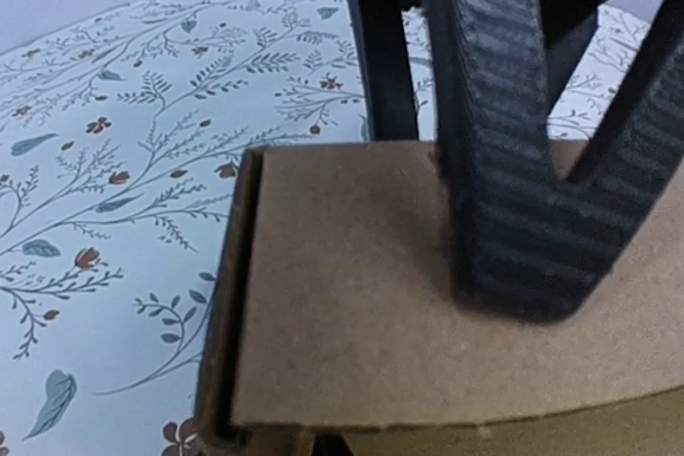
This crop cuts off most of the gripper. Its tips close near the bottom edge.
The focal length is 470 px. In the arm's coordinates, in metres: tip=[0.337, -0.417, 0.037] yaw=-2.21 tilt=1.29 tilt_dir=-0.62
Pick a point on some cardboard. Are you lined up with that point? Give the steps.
Cardboard: at (586, 384)
Spot straight below the gripper: (274, 444)
Gap right in the image ≈ 0.040 m
Gap up in the image ≈ -0.017 m (measured in the arm's xy plane; from this camera angle, the point appears above the landing spot)
Image right, in the arm's axes = (cos(yaw), sin(yaw)) = (cos(-2.21), sin(-2.21)) = (-0.597, -0.803)
Image up, in the arm's axes = (-sin(yaw), cos(yaw)) = (0.803, -0.597)
Move = gap right · image right + gap up · image up = 0.040 · (-0.597, -0.803) + (-0.017) · (0.803, -0.597) = (-0.038, -0.022) m
Goal = tip + move = (0.337, -0.417) + (-0.038, -0.022) = (0.299, -0.439) m
Length of the move = √((-0.038)² + (-0.022)²) = 0.044 m
Lined up (within 0.02 m)? 0.044 ≥ 0.02, so no
